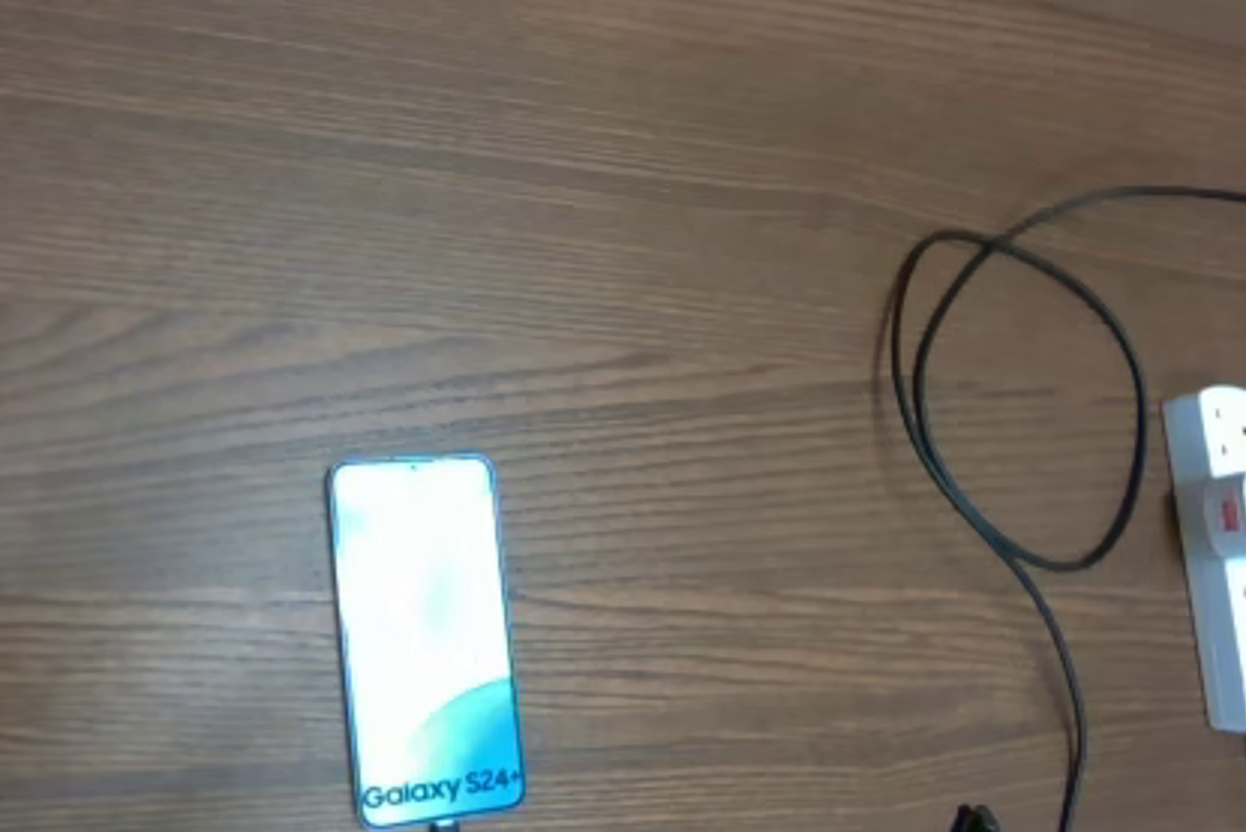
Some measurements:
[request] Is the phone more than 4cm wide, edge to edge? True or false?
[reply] true
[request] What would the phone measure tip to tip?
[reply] about 15.7cm
